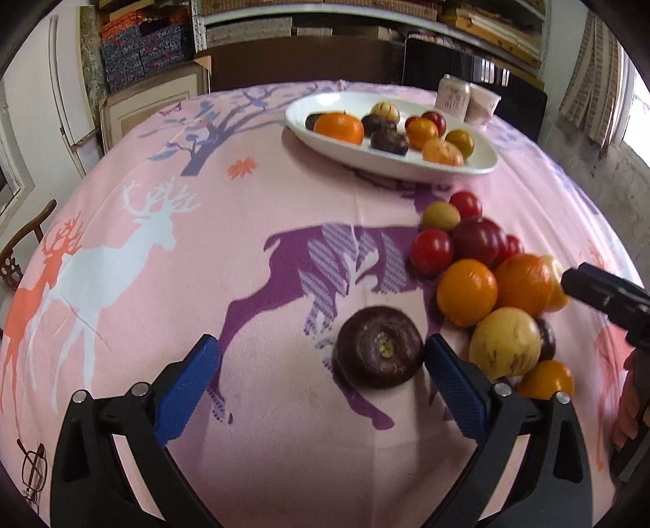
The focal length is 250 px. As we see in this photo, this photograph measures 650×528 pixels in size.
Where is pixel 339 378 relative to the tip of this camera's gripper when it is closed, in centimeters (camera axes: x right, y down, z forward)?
(0.9, 1.9, -1.8)

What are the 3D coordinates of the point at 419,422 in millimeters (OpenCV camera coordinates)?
(48, 75, 97)

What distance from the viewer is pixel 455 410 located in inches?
2.91

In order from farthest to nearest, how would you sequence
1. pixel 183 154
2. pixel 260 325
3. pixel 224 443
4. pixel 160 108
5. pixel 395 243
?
1. pixel 160 108
2. pixel 183 154
3. pixel 395 243
4. pixel 260 325
5. pixel 224 443

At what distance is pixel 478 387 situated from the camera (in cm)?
6.7

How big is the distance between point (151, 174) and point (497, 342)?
1.108 ft

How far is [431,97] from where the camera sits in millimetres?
472

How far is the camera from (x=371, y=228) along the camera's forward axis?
0.575 feet

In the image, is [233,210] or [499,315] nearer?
[499,315]

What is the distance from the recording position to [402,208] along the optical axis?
0.627ft

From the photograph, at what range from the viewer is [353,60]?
0.82 meters

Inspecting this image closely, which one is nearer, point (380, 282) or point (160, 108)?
point (380, 282)

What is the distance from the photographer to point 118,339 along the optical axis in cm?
11.1

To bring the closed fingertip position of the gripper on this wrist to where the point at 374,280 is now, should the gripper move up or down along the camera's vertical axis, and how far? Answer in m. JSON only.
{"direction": "up", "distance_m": 0.027}

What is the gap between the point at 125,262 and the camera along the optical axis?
5.71 inches

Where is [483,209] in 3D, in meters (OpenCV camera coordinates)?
(0.156, -0.056, 0.199)

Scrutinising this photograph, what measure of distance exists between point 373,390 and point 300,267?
83 mm

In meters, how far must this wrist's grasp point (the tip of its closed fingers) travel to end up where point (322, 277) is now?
0.04

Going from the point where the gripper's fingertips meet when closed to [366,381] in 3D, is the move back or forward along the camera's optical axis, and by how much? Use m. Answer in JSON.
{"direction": "back", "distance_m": 0.031}

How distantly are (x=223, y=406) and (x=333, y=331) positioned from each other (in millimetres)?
69

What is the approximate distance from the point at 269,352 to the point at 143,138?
1.366 feet

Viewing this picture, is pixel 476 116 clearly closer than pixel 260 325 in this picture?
No

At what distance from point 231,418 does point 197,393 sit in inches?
1.01

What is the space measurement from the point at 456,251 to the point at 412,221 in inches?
2.01

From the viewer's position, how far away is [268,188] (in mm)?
202

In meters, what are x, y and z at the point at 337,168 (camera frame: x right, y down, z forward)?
(0.016, -0.093, 0.222)

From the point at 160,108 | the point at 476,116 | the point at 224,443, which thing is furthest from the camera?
the point at 160,108
